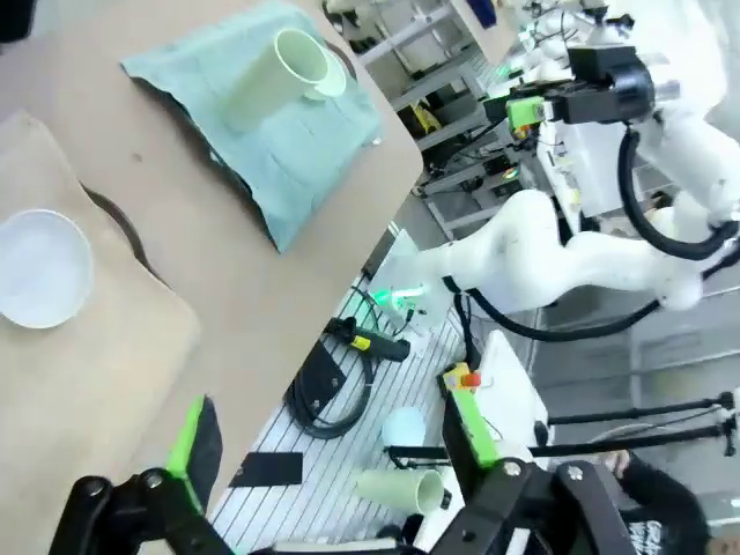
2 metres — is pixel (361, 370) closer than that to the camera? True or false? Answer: True
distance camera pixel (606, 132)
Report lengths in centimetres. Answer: Approximately 200.6 centimetres
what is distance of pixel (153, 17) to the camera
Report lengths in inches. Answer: Approximately 19.2 inches
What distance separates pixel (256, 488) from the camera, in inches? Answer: Approximately 24.7 inches
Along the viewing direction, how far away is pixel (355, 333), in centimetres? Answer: Approximately 82.0 centimetres
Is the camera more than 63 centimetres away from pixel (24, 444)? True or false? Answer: False
